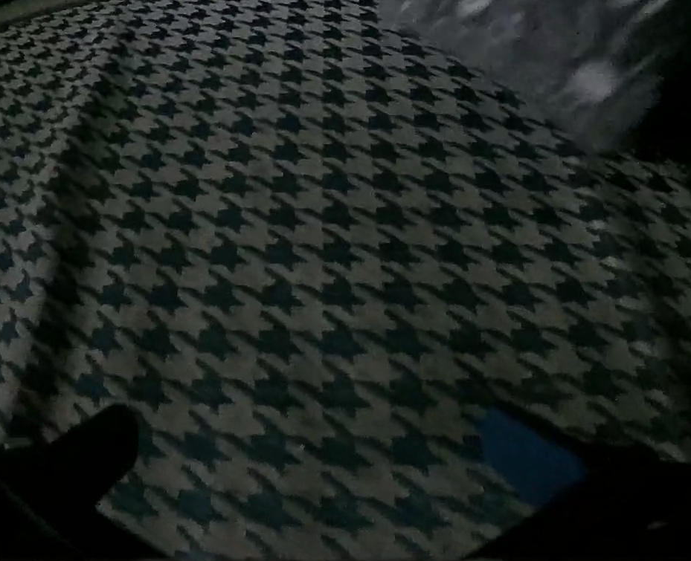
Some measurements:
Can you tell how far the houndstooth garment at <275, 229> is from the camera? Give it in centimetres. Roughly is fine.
About 25 cm.
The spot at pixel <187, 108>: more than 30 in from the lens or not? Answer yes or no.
No.
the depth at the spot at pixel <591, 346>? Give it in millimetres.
About 206 mm.
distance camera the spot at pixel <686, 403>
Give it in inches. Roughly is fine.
About 7 in.
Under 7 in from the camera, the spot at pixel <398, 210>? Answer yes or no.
No.
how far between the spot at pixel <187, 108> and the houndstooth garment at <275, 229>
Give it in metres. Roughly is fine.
About 0.12 m.
